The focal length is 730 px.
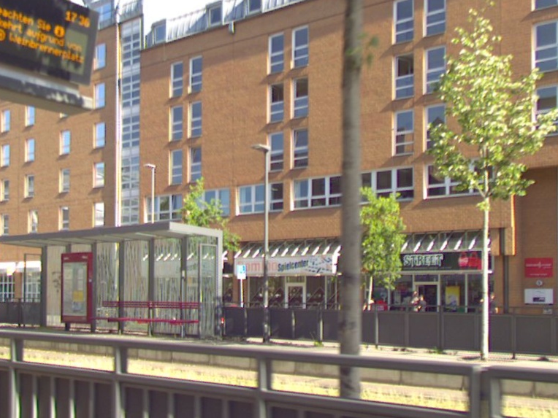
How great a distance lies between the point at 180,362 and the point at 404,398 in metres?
5.45

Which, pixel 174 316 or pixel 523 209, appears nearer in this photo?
pixel 174 316

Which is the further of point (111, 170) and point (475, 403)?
point (111, 170)

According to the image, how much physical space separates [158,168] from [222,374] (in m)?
35.4

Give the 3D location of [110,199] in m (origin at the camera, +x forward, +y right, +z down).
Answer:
(49.67, -11.71, -0.67)

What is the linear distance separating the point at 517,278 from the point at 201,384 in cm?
2543

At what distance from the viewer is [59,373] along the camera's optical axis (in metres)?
12.0

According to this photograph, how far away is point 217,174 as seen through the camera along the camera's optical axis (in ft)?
145

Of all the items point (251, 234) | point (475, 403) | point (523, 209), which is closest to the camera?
point (475, 403)

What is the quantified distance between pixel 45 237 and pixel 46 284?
3524mm

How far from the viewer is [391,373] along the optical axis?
11747mm

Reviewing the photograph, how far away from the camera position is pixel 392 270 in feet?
104

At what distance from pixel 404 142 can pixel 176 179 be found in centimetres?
1584

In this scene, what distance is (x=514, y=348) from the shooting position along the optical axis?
14.0 metres

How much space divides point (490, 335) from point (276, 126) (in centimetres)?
2980

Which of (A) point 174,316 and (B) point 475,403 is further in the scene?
(A) point 174,316

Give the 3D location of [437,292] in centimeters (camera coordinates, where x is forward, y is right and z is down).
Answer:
(3651, 762, 402)

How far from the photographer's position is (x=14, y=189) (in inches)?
2221

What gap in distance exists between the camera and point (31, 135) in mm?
55511

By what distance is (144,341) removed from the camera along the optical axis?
17350 millimetres

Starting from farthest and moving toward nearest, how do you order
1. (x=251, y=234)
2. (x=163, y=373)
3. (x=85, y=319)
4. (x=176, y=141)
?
1. (x=176, y=141)
2. (x=251, y=234)
3. (x=85, y=319)
4. (x=163, y=373)

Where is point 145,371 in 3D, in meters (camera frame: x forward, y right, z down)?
(13.25, -2.50, 2.95)

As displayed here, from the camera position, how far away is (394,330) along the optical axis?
50.6 feet
